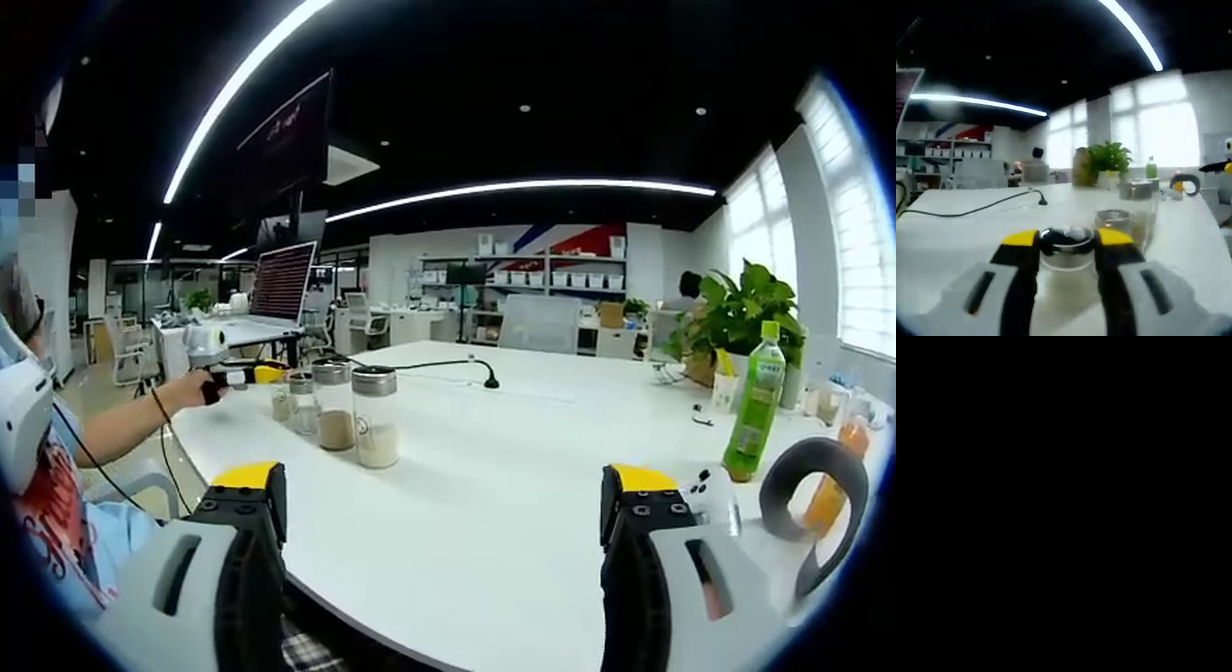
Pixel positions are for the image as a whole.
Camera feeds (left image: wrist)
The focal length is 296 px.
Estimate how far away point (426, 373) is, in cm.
83.1
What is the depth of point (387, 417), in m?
0.341
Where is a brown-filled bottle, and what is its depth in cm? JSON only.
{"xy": [333, 407], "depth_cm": 36.6}
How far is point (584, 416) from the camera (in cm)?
51.2
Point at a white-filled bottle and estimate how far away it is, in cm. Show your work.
Pixel: (374, 419)
Edges: (354, 416), (393, 416)
Apparent span = 393 - 354 = 39 px
True span ≈ 4.6 cm
Depth = focal length * true span / apparent span = 296 * 4.6 / 39 = 34.9 cm
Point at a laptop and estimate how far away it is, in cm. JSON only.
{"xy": [280, 287], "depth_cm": 78.9}
